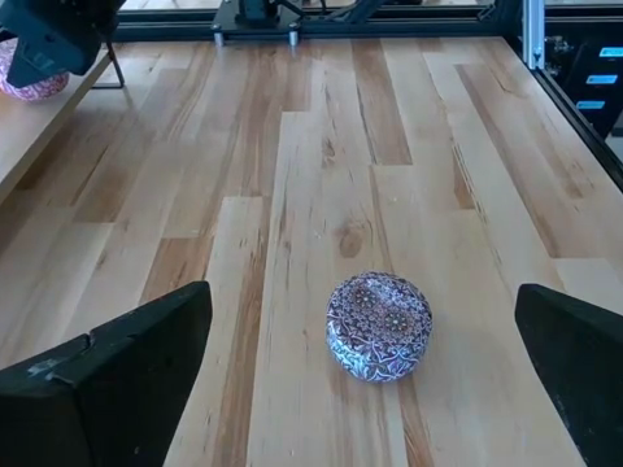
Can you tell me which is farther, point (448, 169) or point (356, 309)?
point (448, 169)

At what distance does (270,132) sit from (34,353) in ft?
0.959

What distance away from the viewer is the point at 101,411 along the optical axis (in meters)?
0.066

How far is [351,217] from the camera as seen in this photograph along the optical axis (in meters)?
0.360

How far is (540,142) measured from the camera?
43.5cm

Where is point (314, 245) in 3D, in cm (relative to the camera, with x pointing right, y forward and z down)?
(0.3, 33.9, 1.0)

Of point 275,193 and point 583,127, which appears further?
point 583,127

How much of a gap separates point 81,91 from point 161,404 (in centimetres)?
45.8

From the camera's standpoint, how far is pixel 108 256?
13.28 inches

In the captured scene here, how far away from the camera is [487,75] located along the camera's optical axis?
1.795ft

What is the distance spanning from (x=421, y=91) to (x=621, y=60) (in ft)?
1.350

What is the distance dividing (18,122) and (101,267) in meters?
0.181

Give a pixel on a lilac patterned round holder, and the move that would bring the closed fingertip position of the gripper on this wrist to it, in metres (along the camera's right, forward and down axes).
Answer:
(379,326), offset (0.025, 0.130, 0.033)

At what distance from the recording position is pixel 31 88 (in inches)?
15.99

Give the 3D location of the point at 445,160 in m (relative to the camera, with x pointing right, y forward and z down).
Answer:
(0.134, 0.414, -0.073)

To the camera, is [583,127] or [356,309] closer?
[356,309]

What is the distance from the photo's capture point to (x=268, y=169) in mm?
411

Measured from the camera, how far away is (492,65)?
0.570m
